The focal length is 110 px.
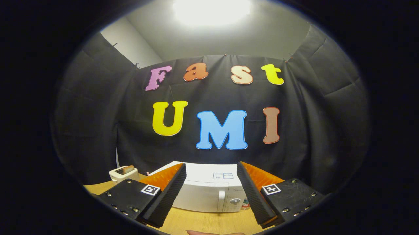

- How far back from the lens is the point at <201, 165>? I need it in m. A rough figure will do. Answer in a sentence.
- The point at <201, 165> appears at a camera distance of 0.59 m.
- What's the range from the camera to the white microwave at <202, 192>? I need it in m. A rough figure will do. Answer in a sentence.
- The white microwave at <202, 192> lies at roughly 0.34 m from the camera.
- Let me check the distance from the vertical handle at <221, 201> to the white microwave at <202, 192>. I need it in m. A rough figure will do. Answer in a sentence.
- Taking depth into account, the vertical handle at <221, 201> and the white microwave at <202, 192> are 0.09 m apart.
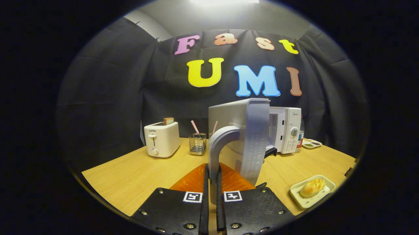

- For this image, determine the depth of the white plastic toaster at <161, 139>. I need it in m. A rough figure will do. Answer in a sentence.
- The white plastic toaster at <161, 139> sits 0.42 m from the camera.
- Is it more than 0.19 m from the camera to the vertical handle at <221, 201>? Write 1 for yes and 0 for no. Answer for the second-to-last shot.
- 1
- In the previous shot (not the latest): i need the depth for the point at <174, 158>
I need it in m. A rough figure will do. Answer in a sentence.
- The distance between the lens and the point at <174, 158> is 0.71 m.
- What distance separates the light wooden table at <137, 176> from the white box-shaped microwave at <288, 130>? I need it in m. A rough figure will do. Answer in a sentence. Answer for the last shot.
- A string stretched from the light wooden table at <137, 176> to the white box-shaped microwave at <288, 130> would measure 0.62 m.
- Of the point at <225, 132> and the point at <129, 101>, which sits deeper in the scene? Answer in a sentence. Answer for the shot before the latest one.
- Ranking the point at <225, 132> and the point at <129, 101> by depth, the farther comes out as the point at <129, 101>.
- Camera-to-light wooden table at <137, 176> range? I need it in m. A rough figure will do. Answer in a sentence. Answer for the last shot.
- The range from the camera to the light wooden table at <137, 176> is 0.26 m.
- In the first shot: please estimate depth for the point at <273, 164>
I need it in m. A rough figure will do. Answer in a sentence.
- Seen from the camera, the point at <273, 164> lies at a depth of 0.65 m.
